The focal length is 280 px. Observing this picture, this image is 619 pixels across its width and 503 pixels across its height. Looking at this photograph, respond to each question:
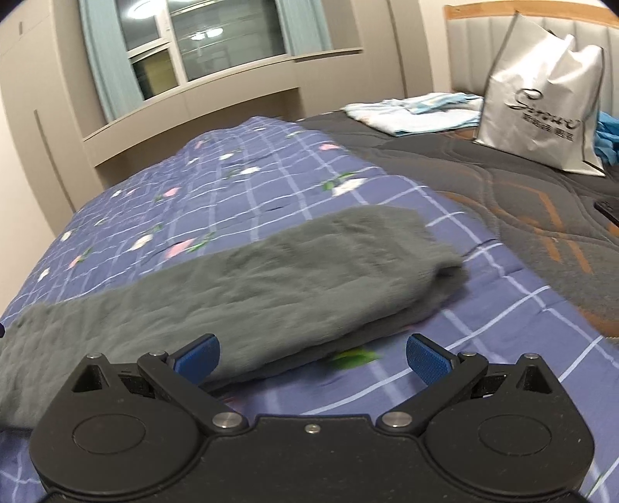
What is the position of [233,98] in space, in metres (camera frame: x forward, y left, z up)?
(1.439, 0.470, 0.980)

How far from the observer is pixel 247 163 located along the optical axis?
2.065 feet

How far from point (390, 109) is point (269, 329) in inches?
40.12

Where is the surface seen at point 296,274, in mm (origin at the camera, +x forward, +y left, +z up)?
(221, 13, -7)

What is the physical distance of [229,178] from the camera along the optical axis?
567mm

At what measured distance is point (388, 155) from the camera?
59.3 cm

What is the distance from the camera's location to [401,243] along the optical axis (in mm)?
215

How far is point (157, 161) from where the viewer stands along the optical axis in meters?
1.646

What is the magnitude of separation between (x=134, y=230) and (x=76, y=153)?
1433 mm

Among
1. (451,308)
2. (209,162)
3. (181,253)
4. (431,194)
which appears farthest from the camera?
(209,162)

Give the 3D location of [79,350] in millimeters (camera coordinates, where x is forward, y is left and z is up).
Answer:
(228, 255, -92)

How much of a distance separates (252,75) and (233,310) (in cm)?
167.9

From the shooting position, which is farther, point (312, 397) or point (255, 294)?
point (255, 294)

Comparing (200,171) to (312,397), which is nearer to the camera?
(312,397)

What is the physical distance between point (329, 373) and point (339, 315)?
39mm

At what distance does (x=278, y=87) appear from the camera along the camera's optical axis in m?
1.483

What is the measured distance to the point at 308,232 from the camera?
243 millimetres

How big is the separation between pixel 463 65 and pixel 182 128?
5.569 ft

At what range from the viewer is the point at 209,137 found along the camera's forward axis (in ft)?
3.358

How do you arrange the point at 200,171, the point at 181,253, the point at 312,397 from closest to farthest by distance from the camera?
1. the point at 312,397
2. the point at 181,253
3. the point at 200,171

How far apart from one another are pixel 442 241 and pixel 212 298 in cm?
21.4

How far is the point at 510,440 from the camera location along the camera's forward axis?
1.63 inches

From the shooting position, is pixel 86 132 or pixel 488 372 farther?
pixel 86 132
